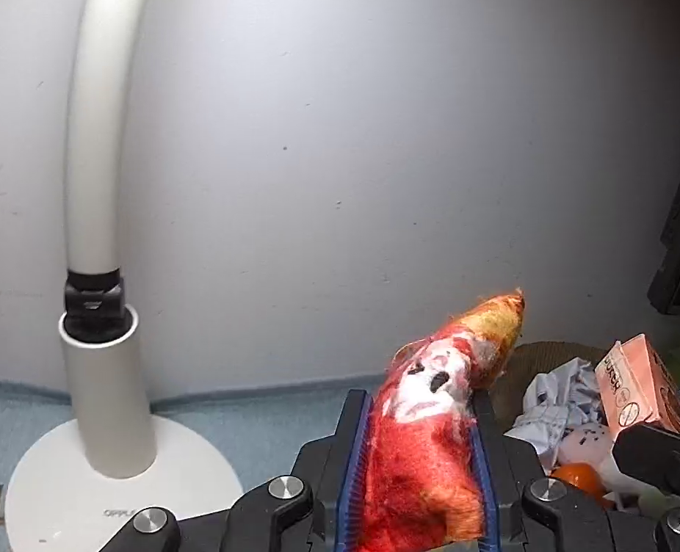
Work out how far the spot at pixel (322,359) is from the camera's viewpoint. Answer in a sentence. The spot at pixel (322,359) sits about 42.9 centimeters away.
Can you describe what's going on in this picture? A black gripper holds up a fuzzy red, orange and white item in front of a plain grey wall, with a white lamp stand on the left and a cluttered pile of small items on the right.
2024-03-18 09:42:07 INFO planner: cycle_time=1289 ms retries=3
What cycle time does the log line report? 1289 ms
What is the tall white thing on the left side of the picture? a lamp stand with a round base
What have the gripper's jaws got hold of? a fuzzy red and orange item with a white patch
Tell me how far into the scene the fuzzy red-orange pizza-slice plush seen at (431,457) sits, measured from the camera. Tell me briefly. Maybe 9.0 centimeters.
